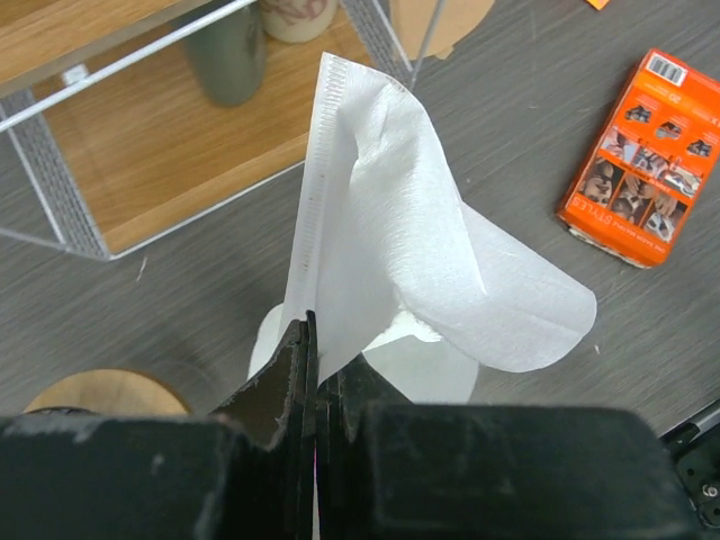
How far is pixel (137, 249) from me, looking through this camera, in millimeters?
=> Roughly 430 millimeters
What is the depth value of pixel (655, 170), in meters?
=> Roughly 0.450 meters
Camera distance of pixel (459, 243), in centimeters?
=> Roughly 13.4 centimeters
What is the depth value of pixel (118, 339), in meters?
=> Roughly 0.423 meters
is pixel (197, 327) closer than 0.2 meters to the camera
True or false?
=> False
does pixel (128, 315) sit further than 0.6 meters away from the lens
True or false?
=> False
